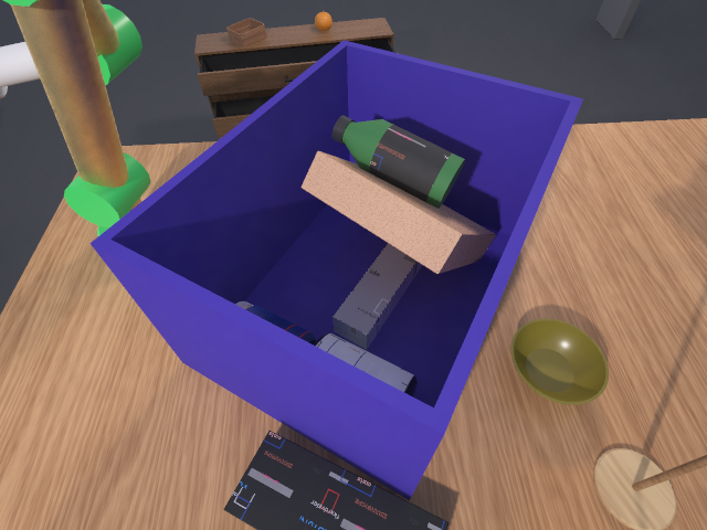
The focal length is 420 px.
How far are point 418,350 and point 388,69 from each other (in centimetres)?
35.5

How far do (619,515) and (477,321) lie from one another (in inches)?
11.09

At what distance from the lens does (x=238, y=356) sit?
0.348 m

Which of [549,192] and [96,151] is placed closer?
[96,151]

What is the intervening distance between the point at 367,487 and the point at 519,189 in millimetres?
408

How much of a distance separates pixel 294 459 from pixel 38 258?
49.1cm

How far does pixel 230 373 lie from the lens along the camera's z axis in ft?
1.354

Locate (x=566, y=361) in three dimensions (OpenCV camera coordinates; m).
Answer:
(0.252, 0.115, 0.495)

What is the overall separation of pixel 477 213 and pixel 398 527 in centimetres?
42.4

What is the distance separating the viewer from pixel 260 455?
41.3cm

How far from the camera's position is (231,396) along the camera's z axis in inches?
18.84

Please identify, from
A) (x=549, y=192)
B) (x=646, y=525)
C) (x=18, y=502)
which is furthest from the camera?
(x=549, y=192)

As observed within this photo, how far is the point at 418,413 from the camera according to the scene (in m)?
0.246

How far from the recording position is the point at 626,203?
26.10 inches

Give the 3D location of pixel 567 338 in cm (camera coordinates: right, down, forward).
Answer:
(25.5, 8.8, 49.8)

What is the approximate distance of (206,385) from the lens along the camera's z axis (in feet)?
1.598

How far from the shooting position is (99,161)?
487mm

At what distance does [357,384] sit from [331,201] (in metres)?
0.227

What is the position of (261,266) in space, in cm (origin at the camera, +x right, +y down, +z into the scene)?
(-12.4, 0.2, 56.0)

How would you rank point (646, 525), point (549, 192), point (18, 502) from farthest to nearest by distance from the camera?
point (549, 192), point (18, 502), point (646, 525)

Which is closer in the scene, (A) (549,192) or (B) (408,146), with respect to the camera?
(B) (408,146)

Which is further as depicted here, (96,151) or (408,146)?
(96,151)

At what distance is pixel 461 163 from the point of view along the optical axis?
0.438 meters
